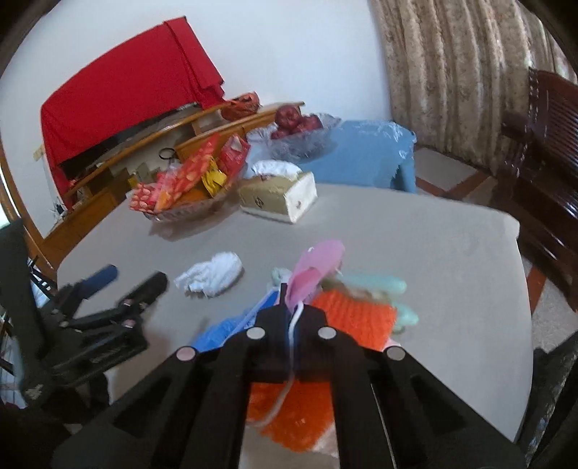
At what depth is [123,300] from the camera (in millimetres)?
116

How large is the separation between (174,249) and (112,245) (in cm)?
29.7

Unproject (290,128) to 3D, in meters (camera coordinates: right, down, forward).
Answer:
(0.001, -0.283, 0.537)

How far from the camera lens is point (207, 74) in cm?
93.0

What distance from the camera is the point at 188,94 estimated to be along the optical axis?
97.6 cm

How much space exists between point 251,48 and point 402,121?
64.02 inches

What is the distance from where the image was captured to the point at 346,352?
0.068 m

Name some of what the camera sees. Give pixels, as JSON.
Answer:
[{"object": "thin pink plastic bag", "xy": [318, 263]}, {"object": "white string", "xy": [292, 332]}]

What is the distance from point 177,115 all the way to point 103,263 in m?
1.024

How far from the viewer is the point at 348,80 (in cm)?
163.4

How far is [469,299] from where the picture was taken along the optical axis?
0.179 m

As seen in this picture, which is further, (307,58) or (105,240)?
(307,58)

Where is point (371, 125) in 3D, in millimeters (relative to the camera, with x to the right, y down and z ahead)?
(313, -423, 726)

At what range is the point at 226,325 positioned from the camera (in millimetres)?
195

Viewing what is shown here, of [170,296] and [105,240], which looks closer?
[170,296]

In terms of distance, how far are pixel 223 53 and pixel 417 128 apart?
1818 mm

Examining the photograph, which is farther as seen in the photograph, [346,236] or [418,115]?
[418,115]

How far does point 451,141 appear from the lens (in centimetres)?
142.0
